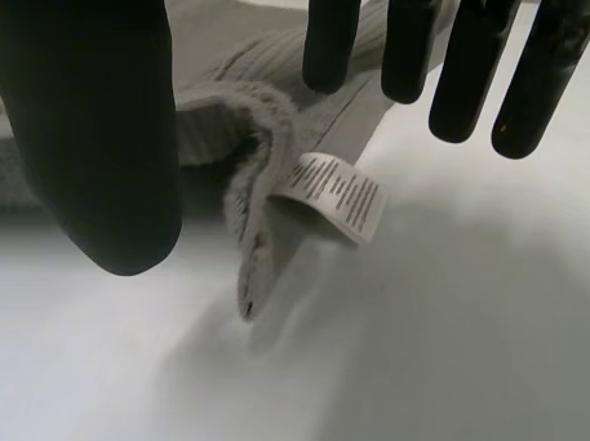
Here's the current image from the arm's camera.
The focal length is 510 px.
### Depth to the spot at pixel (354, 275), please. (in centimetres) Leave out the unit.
16

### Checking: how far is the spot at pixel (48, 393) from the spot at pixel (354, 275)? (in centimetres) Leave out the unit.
9

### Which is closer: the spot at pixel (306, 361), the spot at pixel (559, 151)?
spot at pixel (306, 361)

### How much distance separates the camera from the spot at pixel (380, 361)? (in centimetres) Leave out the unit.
13

